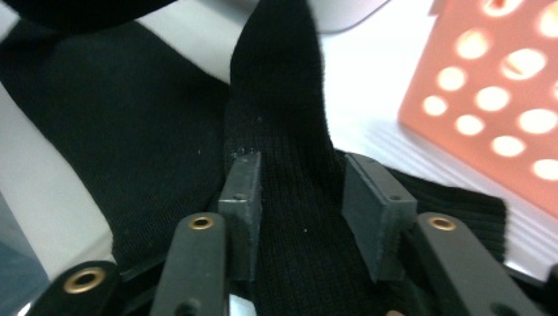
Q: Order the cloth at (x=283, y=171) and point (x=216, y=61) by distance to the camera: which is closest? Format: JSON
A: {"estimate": "cloth at (x=283, y=171)"}
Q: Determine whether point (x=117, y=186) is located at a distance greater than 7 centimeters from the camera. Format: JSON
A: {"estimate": true}
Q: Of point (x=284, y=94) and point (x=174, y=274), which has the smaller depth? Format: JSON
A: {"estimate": "point (x=174, y=274)"}
